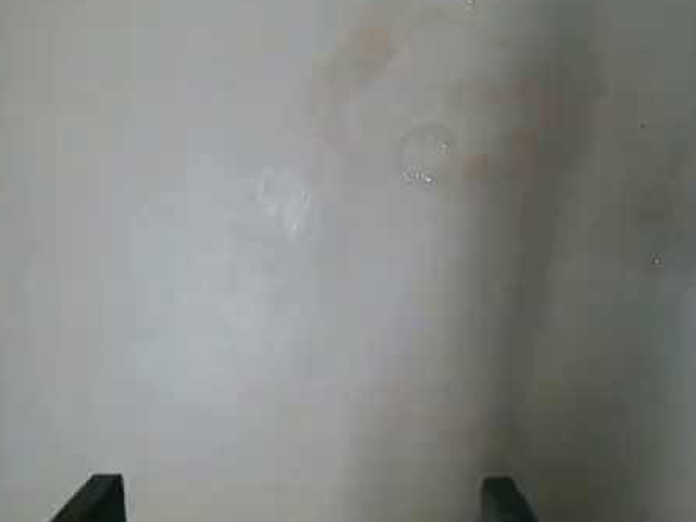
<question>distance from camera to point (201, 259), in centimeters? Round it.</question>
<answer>It's 60 cm away.</answer>
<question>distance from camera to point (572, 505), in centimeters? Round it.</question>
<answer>It's 63 cm away.</answer>
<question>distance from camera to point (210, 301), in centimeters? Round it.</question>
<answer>It's 61 cm away.</answer>
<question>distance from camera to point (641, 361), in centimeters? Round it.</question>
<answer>It's 60 cm away.</answer>
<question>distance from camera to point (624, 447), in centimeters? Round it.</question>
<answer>It's 62 cm away.</answer>
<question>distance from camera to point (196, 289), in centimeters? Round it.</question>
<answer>It's 61 cm away.</answer>
